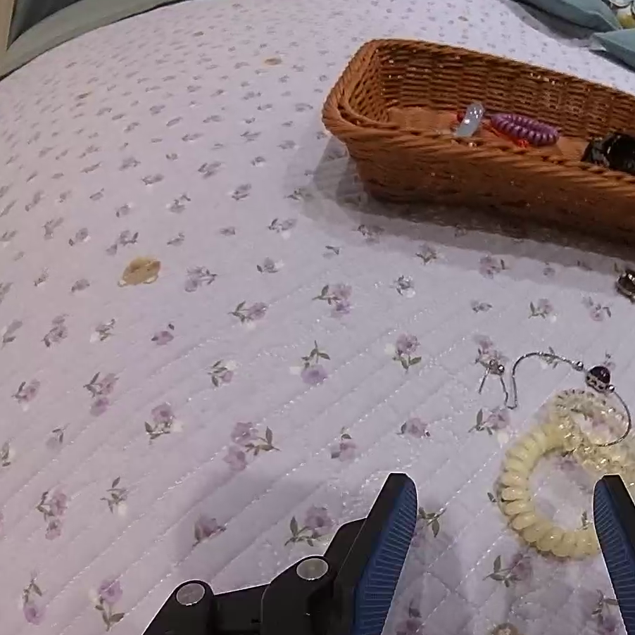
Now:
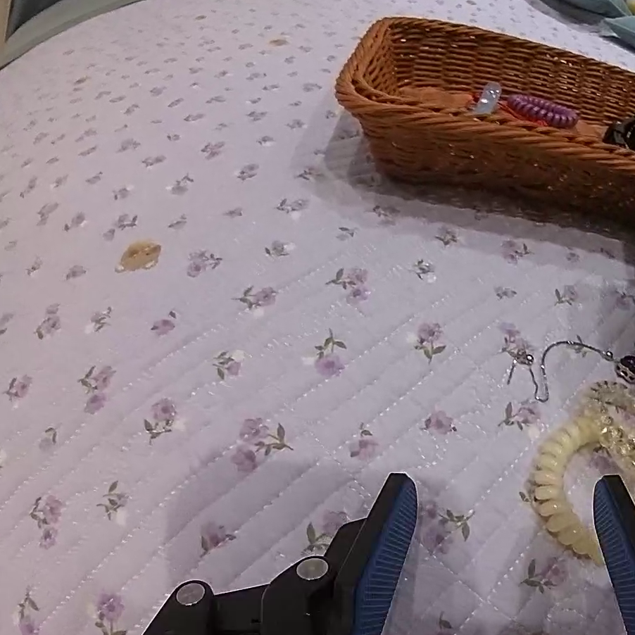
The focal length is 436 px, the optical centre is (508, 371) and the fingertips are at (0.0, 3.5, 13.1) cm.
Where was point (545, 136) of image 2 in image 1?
[520, 157]
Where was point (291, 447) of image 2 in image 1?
[278, 448]
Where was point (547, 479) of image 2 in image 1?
[513, 481]
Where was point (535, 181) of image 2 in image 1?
[513, 199]
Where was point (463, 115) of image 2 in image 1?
[442, 138]
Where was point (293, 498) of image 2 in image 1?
[279, 495]
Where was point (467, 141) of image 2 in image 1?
[446, 163]
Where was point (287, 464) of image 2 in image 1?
[274, 464]
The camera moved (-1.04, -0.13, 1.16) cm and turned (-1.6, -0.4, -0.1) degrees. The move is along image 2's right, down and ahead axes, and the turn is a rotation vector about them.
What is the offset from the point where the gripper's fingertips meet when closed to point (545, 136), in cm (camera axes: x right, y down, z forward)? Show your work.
Match in image 1: (520, 157)
Lens distortion: too large to triangulate
Depth ≈ 18.5 cm
Right of the camera ≈ 1.8 cm
Down from the camera ≈ -11.1 cm
From the fingertips = (right, down, depth) - fingertips = (1.8, -11.1, 18.5) - (0.0, 3.5, 13.1) = (1.8, -14.6, 5.4) cm
Between the fingers? no
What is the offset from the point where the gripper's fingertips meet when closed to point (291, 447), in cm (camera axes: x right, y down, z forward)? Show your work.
Match in image 1: (278, 448)
Lens distortion: too large to triangulate
Depth ≈ 12.4 cm
Right of the camera ≈ -6.9 cm
Down from the camera ≈ 2.4 cm
From the fingertips = (right, down, depth) - fingertips = (-6.9, 2.4, 12.4) - (0.0, 3.5, 13.1) = (-6.9, -1.1, -0.7) cm
Between the fingers? no
